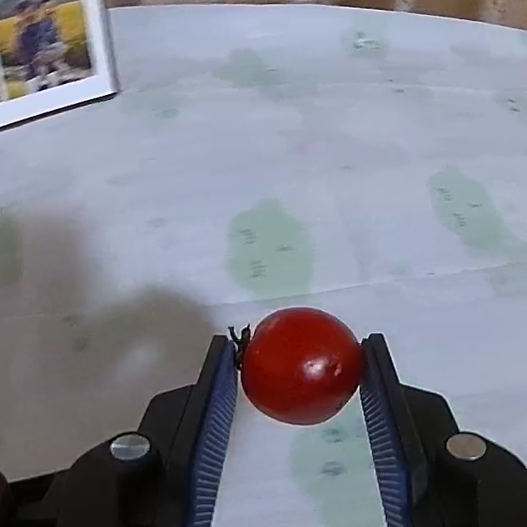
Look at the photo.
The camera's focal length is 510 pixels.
the small glossy red fruit real width: 2.6 cm
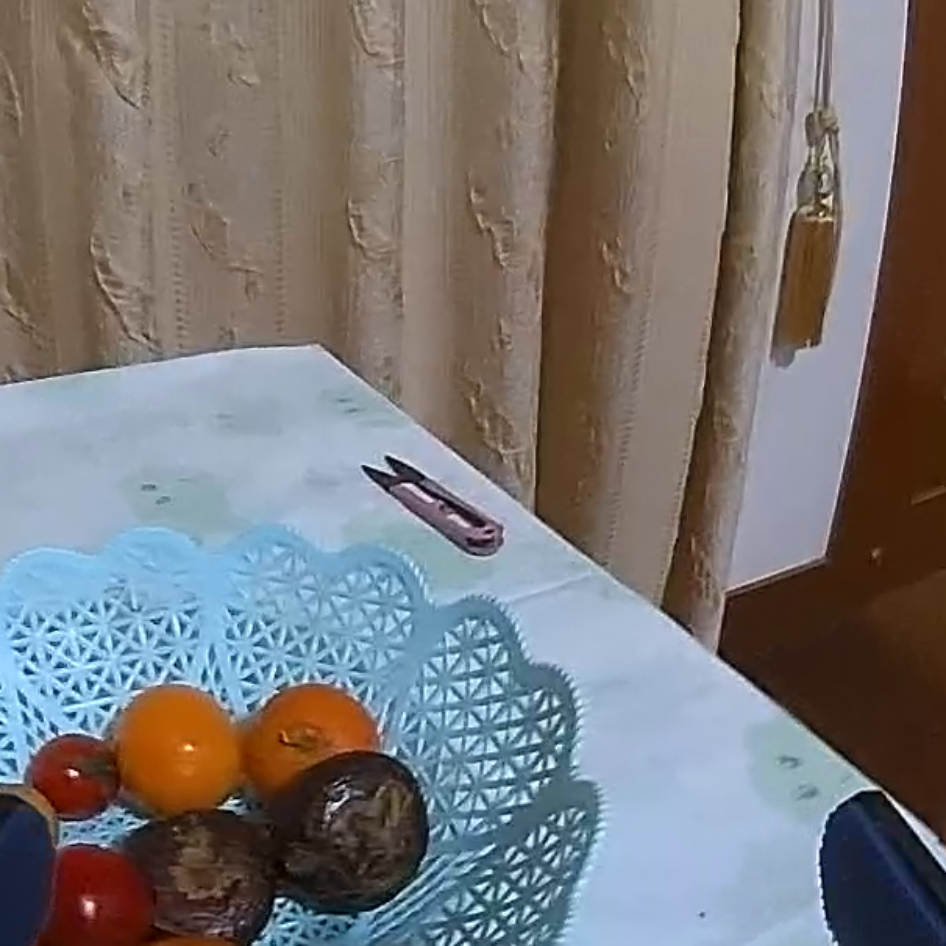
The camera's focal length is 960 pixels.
the dark fruit @ [356, 820] real width: 3.6 cm
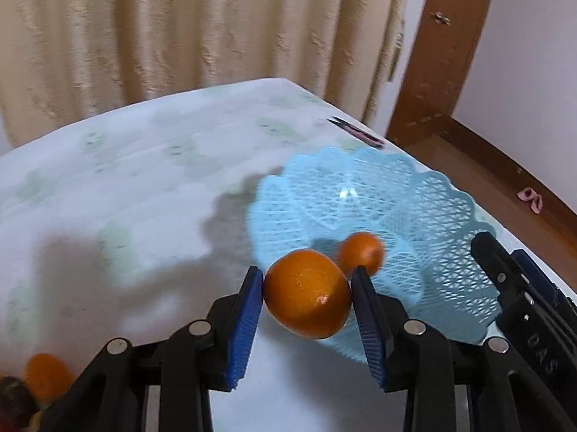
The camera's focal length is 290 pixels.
the large orange @ [306, 289] real width: 3.9 cm
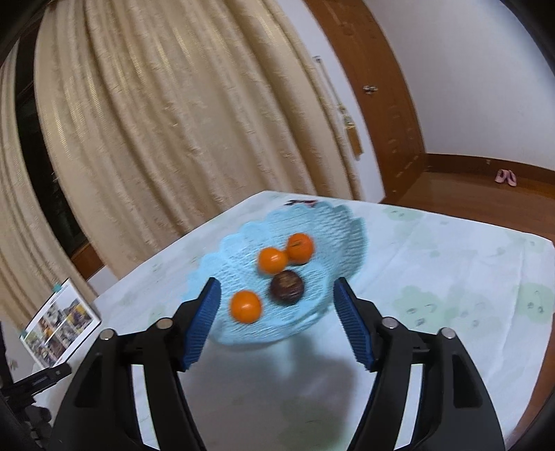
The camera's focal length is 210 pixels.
the dark brown fruit real width: 3.7 cm
